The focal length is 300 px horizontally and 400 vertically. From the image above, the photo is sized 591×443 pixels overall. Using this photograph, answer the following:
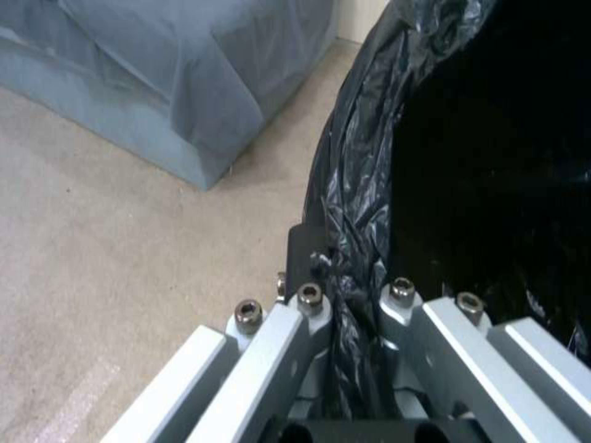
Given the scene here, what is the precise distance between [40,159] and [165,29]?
554mm

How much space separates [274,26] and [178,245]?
41.6cm

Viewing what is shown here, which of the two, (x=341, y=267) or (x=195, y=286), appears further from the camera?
(x=195, y=286)

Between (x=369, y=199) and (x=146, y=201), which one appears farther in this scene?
(x=146, y=201)

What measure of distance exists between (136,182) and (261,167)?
314 millimetres

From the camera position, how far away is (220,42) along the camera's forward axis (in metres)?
0.525

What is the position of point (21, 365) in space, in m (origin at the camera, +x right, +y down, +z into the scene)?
(-0.458, 0.178, 0.498)

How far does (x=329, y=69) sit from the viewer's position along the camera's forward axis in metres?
1.040

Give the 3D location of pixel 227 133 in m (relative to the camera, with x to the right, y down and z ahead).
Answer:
(-0.134, -0.133, 0.589)

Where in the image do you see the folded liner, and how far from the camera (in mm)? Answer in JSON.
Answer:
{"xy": [357, 202], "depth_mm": 113}

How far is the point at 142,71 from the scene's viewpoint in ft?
1.865

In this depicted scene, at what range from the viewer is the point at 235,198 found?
0.709 m

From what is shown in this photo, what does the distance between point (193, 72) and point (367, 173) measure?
487mm

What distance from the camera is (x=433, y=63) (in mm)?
113

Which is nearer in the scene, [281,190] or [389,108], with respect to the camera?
[389,108]

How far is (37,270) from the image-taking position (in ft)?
1.992

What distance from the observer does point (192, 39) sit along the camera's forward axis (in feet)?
1.664

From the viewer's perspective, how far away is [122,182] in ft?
2.452
